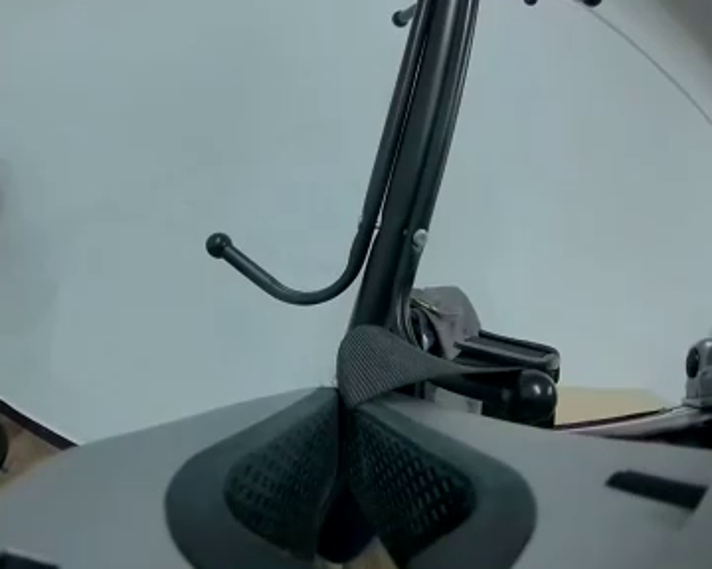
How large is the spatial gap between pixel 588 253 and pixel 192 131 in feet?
4.28

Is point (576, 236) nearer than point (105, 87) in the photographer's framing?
No

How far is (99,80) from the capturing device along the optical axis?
0.56 meters

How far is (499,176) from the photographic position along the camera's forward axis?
80.2cm

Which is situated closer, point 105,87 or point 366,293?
point 366,293

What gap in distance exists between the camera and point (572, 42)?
2.471 ft

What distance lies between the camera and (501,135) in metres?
0.78

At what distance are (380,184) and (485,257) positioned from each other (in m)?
0.73

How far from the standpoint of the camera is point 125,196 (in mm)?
647

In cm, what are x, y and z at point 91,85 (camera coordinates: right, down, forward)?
(-75.3, -54.5, 55.5)

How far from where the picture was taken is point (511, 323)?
906 millimetres

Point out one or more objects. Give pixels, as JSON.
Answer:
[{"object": "black webbing strap", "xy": [388, 362]}]

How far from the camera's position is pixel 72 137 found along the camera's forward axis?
1.900 feet

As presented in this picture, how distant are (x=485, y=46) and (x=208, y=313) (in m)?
1.13

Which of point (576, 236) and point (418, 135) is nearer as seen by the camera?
point (418, 135)

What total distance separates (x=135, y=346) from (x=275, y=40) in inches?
37.11

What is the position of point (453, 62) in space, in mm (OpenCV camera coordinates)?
(78, -169, 188)

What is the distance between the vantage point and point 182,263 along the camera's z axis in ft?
2.33
